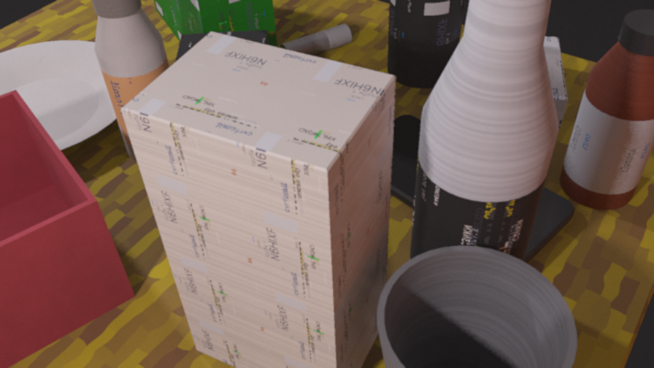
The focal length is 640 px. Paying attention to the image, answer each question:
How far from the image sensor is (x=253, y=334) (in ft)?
1.050

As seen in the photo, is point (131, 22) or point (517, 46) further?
point (131, 22)

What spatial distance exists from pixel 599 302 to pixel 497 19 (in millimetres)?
215

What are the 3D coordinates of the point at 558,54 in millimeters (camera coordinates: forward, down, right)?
(523, -105, 188)

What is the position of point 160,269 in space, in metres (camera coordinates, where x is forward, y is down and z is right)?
(0.410, 0.055, -0.106)

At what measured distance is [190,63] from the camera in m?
0.268

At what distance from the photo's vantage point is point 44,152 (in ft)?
1.368

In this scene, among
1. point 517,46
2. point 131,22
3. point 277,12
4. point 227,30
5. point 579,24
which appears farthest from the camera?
point 579,24

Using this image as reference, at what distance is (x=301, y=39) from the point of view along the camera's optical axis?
0.572 metres

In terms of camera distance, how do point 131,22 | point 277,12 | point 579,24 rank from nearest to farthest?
point 131,22
point 277,12
point 579,24

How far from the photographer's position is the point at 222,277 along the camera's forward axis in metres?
0.297

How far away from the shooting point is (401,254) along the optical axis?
412mm

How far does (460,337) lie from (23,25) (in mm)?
544

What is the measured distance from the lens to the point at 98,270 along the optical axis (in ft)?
1.196

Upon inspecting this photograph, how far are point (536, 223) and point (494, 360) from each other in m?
0.123

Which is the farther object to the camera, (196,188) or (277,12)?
(277,12)

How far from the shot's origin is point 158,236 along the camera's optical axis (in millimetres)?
431

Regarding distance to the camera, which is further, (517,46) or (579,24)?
(579,24)

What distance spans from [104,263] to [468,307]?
0.202 m

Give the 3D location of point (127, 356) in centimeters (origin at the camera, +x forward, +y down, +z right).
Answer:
(36.4, 9.8, -11.3)

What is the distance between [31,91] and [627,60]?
46.4 cm

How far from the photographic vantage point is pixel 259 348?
0.328m

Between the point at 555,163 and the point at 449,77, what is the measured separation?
0.233 meters
